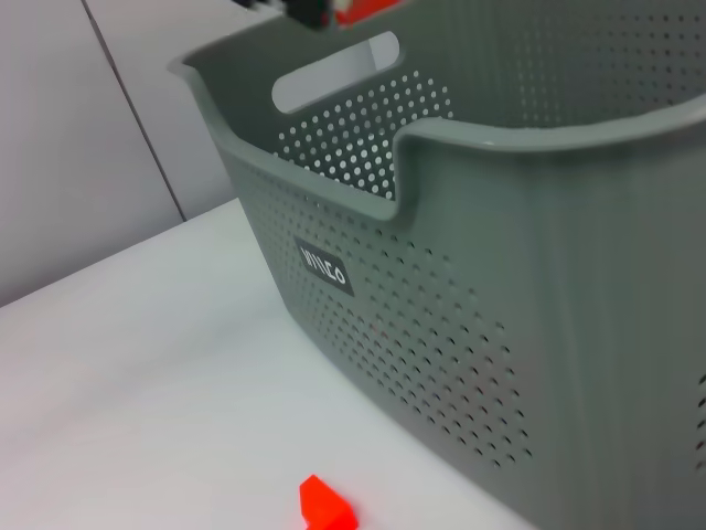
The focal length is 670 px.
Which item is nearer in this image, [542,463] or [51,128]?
[542,463]

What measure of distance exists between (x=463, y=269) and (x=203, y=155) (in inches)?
22.39

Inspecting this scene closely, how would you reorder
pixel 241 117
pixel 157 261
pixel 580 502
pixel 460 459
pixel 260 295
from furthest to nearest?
pixel 157 261, pixel 260 295, pixel 241 117, pixel 460 459, pixel 580 502

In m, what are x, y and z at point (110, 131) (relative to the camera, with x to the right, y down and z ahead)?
(-0.253, -0.139, 0.684)

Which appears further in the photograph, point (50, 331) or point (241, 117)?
point (50, 331)

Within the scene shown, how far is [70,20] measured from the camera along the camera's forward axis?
2.076ft

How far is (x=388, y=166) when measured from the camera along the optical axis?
53.5cm

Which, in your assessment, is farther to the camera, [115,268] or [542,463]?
[115,268]

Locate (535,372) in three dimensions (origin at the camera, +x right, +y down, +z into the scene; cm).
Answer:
(5.8, 3.4, 22.0)

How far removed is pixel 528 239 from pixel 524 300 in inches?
0.95

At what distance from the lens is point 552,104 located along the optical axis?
49.8 cm

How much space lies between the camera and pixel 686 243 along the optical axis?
0.183 meters

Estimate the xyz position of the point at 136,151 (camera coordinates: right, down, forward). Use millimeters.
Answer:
(-233, -122, 702)

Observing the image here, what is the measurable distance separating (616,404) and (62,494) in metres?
0.331

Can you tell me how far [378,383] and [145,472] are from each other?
0.513ft

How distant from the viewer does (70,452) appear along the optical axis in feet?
1.417

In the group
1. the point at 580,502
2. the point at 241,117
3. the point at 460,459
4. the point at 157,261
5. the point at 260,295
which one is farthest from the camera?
the point at 157,261

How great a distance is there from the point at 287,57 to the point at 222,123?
117mm

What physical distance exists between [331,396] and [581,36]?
289 mm

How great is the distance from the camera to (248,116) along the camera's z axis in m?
0.460

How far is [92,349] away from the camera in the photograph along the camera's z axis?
53.7 cm

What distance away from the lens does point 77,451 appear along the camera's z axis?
431 millimetres

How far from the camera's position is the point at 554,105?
496 millimetres
